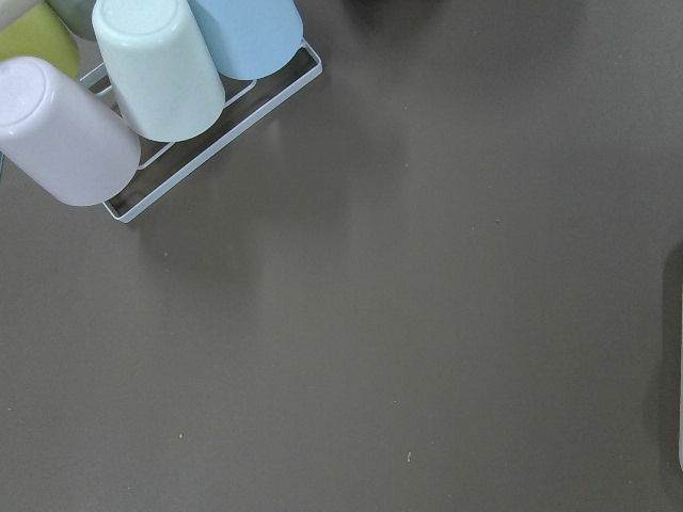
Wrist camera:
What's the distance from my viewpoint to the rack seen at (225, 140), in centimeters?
44.0 centimeters, roughly.
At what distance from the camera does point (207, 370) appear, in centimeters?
Roughly 41.4 centimeters from the viewpoint.
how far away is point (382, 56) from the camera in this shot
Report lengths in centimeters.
Looks like 44.5 centimeters.
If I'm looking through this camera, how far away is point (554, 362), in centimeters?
The camera is 40.0 centimeters from point (554, 362).
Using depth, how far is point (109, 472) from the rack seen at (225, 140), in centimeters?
That's roughly 29.6 centimeters.
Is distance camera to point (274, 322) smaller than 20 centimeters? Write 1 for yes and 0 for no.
0
